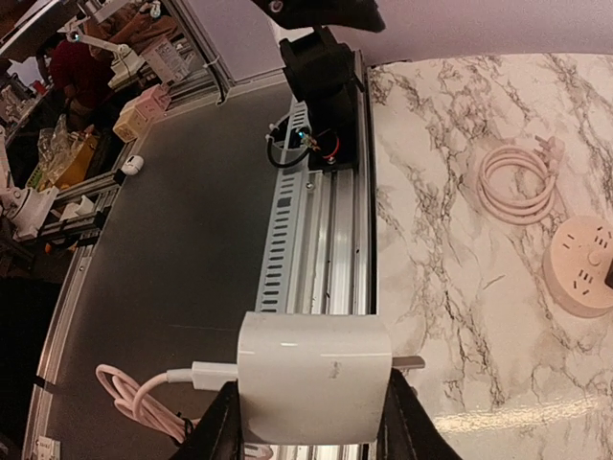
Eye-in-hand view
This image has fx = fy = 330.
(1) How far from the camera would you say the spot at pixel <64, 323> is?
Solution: 0.479 m
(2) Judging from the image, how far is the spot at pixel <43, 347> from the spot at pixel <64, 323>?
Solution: 0.082 m
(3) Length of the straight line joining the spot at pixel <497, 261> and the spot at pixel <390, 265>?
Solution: 0.116 m
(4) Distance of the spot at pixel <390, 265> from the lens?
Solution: 0.340 m
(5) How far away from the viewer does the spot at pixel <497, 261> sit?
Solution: 0.297 m
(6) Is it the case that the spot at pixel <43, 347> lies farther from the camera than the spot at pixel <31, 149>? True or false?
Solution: false
